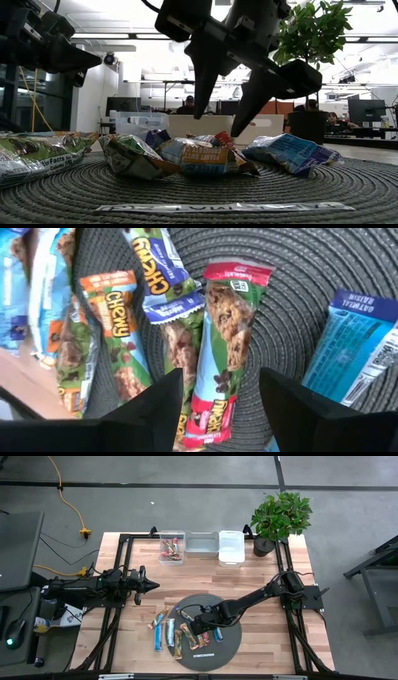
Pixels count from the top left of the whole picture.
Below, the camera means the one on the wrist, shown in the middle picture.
Q1. Can you estimate how far the surface at (163, 243) is from the red-topped bar near (222, 346)?
Options: 141 mm | 39 mm | 74 mm
A1. 74 mm

Q2. Depth of the surface at (24, 322) from the viewer?
Options: 199 mm | 90 mm | 134 mm
A2. 199 mm

Q3. Which lies at a shorter distance from the camera: the surface at (133, 357) or the red-topped bar near (222, 346)?
Options: the surface at (133, 357) | the red-topped bar near (222, 346)
A3. the red-topped bar near (222, 346)

Q4. Please estimate how far the surface at (24, 322) lies from the surface at (316, 359).
Options: 57 mm | 27 mm | 259 mm | 122 mm
A4. 259 mm

Q5. How far is the surface at (257, 330) located from the surface at (133, 357)?
Options: 151 mm | 96 mm
A5. 96 mm

Q6. Give me the range from the camera to the surface at (257, 330).
Options: 64 mm | 134 mm
A6. 134 mm

Q7. distance from camera to the surface at (344, 284)?
Options: 224 mm | 111 mm | 55 mm
A7. 111 mm

Q8. Check if the surface at (224, 418) is closer to camera than the surface at (316, 359).
Options: Yes | No
A8. No

